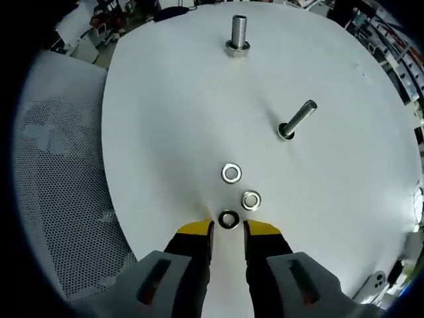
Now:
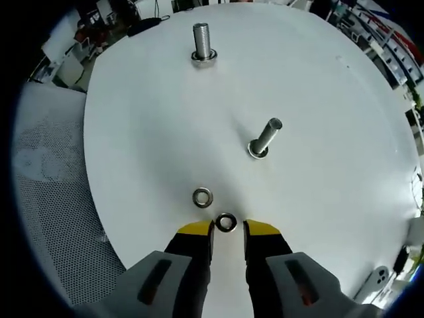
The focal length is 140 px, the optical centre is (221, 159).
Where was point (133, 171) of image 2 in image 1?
[158, 141]
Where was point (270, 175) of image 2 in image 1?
[295, 159]
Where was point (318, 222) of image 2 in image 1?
[332, 212]
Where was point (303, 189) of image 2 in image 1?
[322, 177]
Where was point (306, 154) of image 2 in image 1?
[325, 145]
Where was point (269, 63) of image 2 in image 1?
[295, 62]
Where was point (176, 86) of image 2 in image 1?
[209, 68]
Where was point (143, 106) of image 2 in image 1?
[174, 83]
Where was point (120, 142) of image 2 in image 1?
[147, 113]
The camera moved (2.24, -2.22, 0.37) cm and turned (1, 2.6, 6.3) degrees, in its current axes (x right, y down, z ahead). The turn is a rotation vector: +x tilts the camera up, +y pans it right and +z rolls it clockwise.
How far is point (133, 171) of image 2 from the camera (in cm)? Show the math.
Same point in image 1: (158, 141)
Lens distortion: too large to triangulate
Estimated depth ≈ 13.6 cm
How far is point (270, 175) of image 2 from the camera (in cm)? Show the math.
Same point in image 1: (295, 159)
Lens distortion: too large to triangulate
Estimated depth ≈ 13.6 cm
